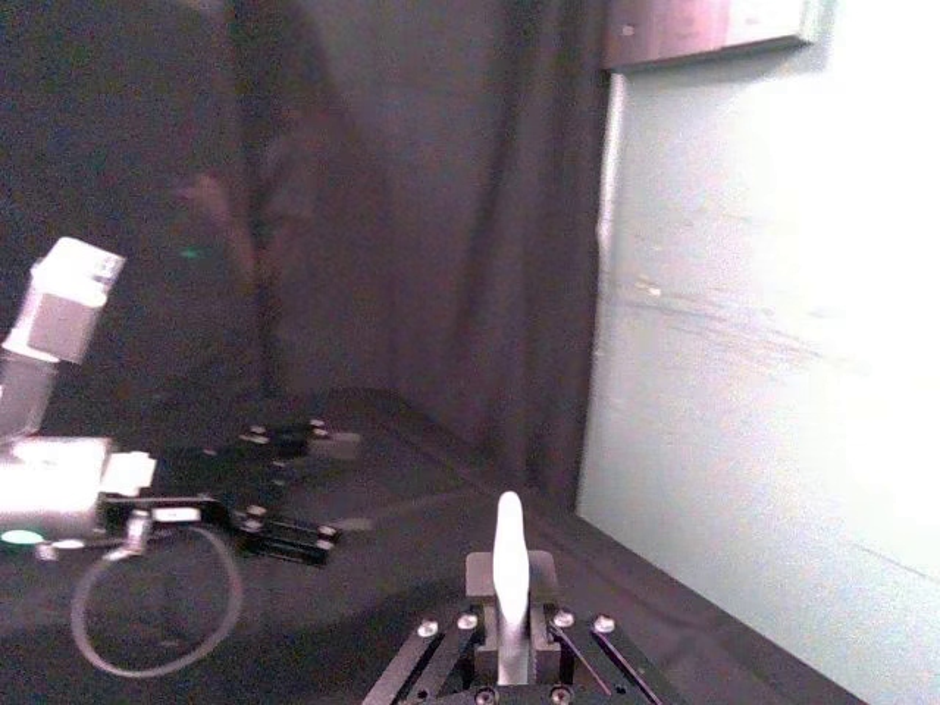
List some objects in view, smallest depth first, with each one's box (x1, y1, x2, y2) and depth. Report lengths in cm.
- black curtain: [0, 0, 258, 448]; 64.4 cm
- black curtain: [232, 0, 607, 507]; 82.0 cm

